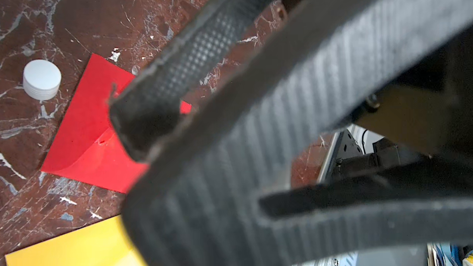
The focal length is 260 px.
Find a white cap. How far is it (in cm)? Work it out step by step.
Position in the image: (41, 79)
Edges: (33, 98), (48, 61)
Span in the image = √((48 - 33)² + (98 - 61)²) = 40 px
Actual span ≈ 2.9 cm
Distance = focal length × actual span / span in the image = 260 × 2.9 / 40 = 18.9 cm
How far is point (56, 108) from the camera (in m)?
0.220
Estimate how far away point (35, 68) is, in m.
0.200
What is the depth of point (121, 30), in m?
0.278
